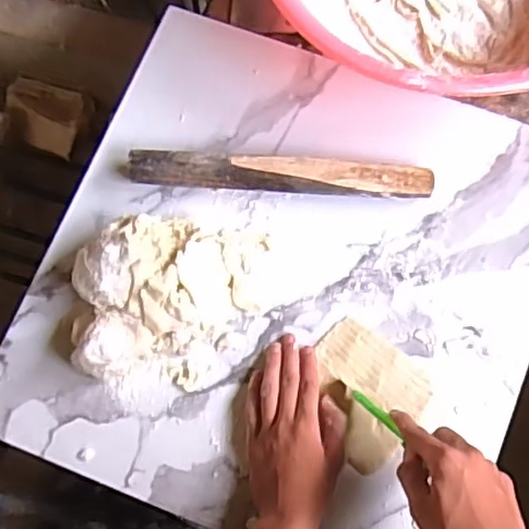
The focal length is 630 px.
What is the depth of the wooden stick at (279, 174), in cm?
63.9
